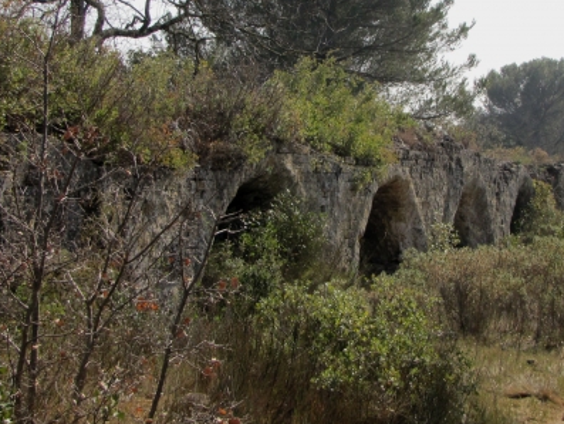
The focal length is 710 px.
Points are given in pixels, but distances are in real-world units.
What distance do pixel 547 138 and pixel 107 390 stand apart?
120ft

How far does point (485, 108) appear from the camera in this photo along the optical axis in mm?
37920

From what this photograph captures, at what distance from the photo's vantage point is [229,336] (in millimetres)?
5287

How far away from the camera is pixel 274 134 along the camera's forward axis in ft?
28.9

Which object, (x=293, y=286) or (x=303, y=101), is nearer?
(x=293, y=286)

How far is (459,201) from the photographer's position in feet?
48.9

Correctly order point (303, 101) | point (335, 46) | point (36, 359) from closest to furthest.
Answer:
1. point (36, 359)
2. point (303, 101)
3. point (335, 46)

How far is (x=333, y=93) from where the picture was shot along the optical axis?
10710 millimetres

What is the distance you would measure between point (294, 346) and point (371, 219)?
8230 millimetres

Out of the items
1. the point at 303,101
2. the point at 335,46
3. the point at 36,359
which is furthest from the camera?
the point at 335,46

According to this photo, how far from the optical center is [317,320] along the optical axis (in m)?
5.45

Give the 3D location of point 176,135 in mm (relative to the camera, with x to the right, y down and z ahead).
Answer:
(-967, -713, 6708)

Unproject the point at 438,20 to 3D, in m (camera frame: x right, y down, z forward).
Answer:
(3.73, -4.56, 16.43)

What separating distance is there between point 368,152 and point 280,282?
14.4 ft

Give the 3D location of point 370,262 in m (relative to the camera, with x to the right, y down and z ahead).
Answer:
(1.64, 0.93, 13.23)

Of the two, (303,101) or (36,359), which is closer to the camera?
(36,359)

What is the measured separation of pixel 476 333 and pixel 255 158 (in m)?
3.47

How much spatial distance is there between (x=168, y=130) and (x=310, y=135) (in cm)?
331

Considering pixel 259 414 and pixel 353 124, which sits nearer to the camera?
pixel 259 414

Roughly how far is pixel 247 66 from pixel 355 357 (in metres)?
5.97

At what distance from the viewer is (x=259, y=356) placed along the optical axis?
16.8 ft

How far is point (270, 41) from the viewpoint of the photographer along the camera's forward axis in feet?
39.2

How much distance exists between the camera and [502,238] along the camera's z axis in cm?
1629
